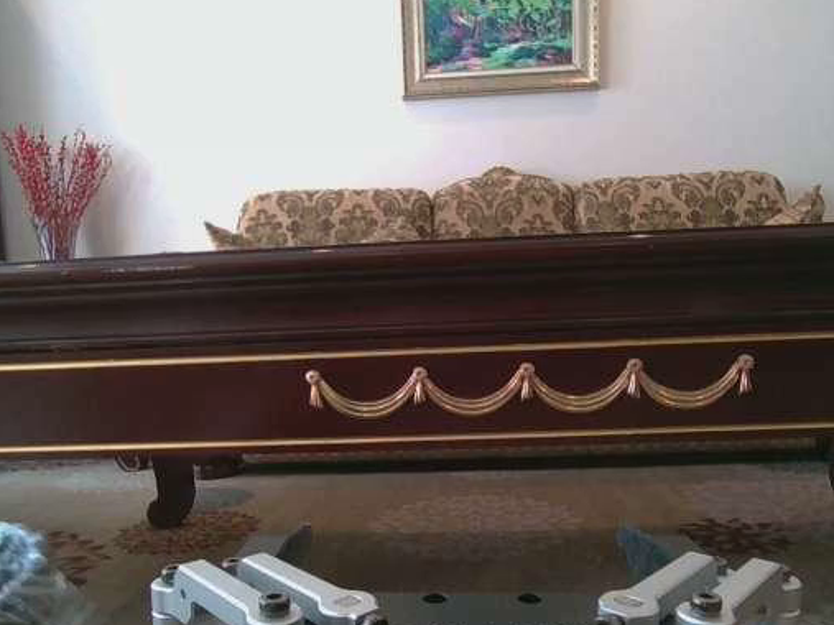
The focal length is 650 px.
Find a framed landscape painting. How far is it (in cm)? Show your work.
Position in the image: (469, 40)
Endpoints: (403, 44), (597, 44)
Span in pixels = 597 - 403 = 194 px
Actual span: about 77.7 cm
Distance = focal length * actual span / span in pixels = 650 * 77.7 / 194 = 260.3 cm
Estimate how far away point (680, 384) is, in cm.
64.9
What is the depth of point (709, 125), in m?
2.570
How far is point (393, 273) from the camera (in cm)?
62.7
